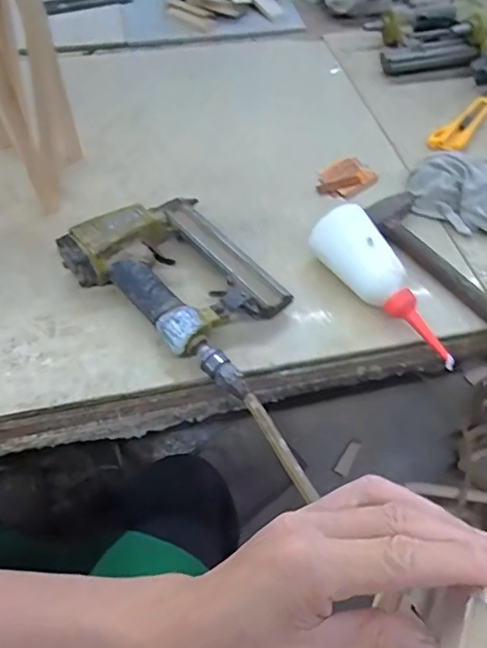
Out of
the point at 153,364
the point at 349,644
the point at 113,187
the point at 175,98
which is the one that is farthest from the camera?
the point at 175,98

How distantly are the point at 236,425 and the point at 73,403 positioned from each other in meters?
0.696

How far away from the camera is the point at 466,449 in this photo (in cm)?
113.9

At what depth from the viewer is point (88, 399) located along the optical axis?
450 mm

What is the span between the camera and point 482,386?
1272 millimetres

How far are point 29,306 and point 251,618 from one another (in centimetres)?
39.3

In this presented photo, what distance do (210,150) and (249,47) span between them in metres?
0.191

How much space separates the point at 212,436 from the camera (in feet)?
3.681

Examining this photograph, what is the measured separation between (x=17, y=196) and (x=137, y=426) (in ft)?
1.070

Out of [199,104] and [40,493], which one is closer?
[199,104]

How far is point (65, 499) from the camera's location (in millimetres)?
1055

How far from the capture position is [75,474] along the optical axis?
1.028 metres

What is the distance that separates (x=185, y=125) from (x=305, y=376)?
1.443ft

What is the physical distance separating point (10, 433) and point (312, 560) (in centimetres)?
35.4

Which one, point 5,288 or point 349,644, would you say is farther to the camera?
point 5,288

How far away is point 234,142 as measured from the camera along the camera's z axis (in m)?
0.795

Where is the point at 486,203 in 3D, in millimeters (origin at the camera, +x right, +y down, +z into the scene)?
(266, -132, 560)

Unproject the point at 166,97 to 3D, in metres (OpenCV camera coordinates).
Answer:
(-0.108, -0.320, 0.724)

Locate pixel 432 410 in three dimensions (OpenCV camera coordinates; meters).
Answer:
(0.448, 0.206, 1.212)

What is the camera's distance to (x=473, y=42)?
2.413ft

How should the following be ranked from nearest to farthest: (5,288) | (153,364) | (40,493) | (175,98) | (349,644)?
(349,644), (153,364), (5,288), (175,98), (40,493)

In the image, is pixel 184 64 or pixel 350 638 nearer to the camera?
pixel 350 638

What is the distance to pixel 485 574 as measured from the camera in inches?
7.38
